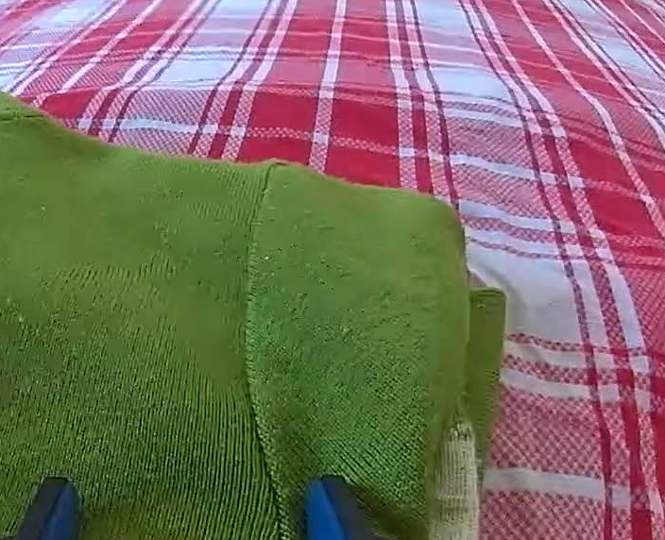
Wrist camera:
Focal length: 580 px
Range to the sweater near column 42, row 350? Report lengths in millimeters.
129 mm.
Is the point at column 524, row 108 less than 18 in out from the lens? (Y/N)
Y.
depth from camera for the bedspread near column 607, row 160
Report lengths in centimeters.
28.6 cm.
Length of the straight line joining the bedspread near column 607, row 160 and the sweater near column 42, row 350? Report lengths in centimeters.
28.3 cm.
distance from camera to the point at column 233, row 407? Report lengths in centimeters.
12.6 cm.
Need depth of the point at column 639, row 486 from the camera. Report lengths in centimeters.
15.2 cm.
